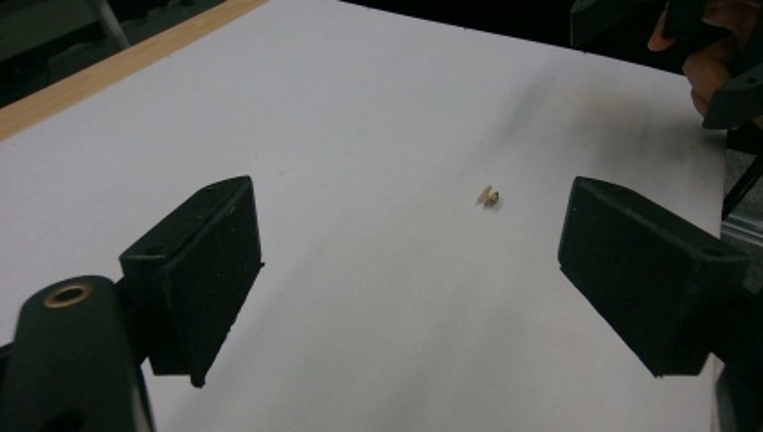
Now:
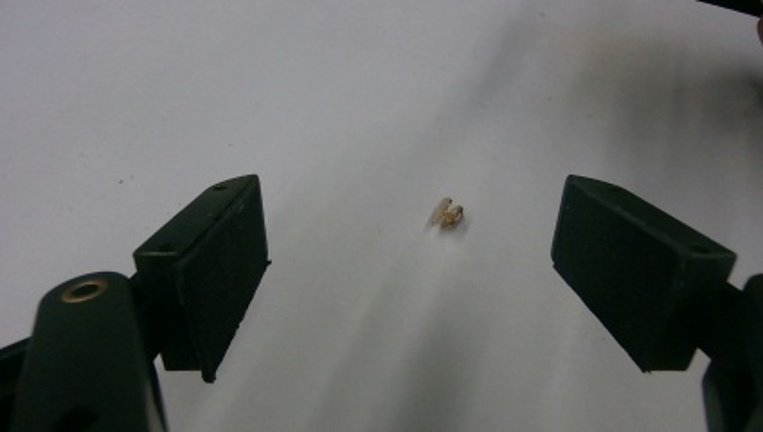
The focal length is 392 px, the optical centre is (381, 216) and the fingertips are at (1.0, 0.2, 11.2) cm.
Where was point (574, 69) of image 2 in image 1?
[575, 115]
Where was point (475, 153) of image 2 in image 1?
[506, 164]
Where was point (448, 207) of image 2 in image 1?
[489, 192]
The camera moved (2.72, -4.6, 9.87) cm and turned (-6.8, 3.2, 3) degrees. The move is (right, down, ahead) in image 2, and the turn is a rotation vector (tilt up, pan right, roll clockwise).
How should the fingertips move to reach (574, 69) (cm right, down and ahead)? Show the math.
Same point in image 1: (575, 115)
Lens distortion: small
Without the rotation = (575, 115) rotated by (6.8, -3.2, -3) degrees = (549, 57)
Shift in x = 549 - 574 = -25 px
Pixels from centre = 549 - 381 = 168 px
Depth = (focal length * move right - pixels from centre * move ahead) / shift = (392 * 2.72 - 168 * 9.87) / (-25) = (1066.24 - 1658.16) / (-25) = -591.92 / (-25) = 23.7 cm
Right of the camera = (x - centre x) * depth / focal length = (574 - 381) * 23.7 / 392 = 11.7 cm
Down from the camera = (y - centre y) * depth / focal length = (69 - 216) * 23.7 / 392 = -8.9 cm
Offset = (right, down, depth) - fingertips = (11.7, -8.9, 23.7) - (1.0, 0.2, 11.2) = (10.7, -9.1, 12.5) cm
Is that point where the fingertips would close? no
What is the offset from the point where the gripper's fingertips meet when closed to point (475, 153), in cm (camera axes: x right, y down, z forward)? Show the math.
Same point in image 1: (506, 164)
Lens distortion: small
Without the rotation = (506, 164) rotated by (6.8, -3.2, -3) degrees = (481, 111)
Shift in y = 111 - 153 = -42 px
Pixels from centre = 111 - 216 = -105 px
Depth = (focal length * move down - pixels from centre * move ahead) / shift = (392 * (-4.6) - (-105) * 9.87) / (-42) = (-1803.2 - (-1036.35)) / (-42) = -766.85 / (-42) = 18.3 cm
Right of the camera = (x - centre x) * depth / focal length = (475 - 381) * 18.3 / 392 = 4.4 cm
Down from the camera = (y - centre y) * depth / focal length = (153 - 216) * 18.3 / 392 = -2.9 cm
Offset = (right, down, depth) - fingertips = (4.4, -2.9, 18.3) - (1.0, 0.2, 11.2) = (3.4, -3.1, 7.1) cm
Is that point where the fingertips would close? no
